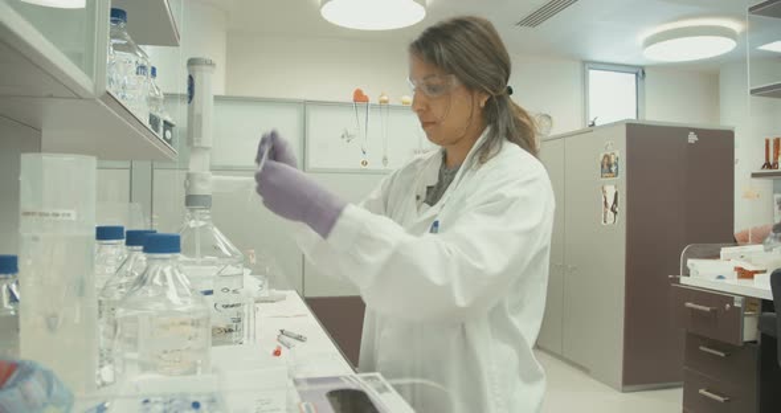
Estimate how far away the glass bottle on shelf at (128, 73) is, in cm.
99.3
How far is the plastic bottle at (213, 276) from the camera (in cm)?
103.2
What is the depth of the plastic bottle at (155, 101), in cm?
117.0
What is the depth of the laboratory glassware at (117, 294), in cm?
87.7
